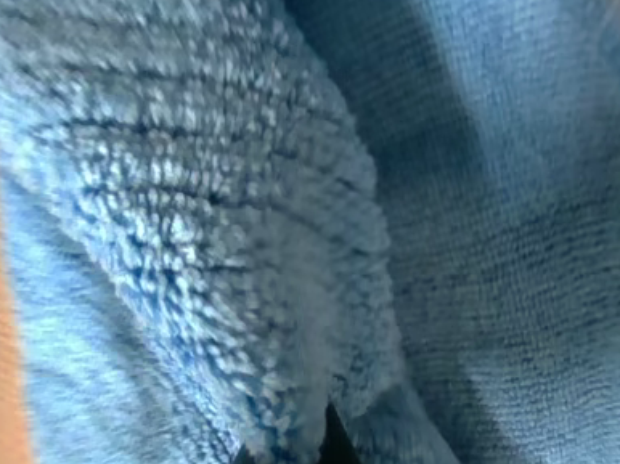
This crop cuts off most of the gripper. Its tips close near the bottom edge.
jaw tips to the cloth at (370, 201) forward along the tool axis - 24 mm
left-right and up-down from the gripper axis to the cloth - Right by 15 mm; up by 38 mm
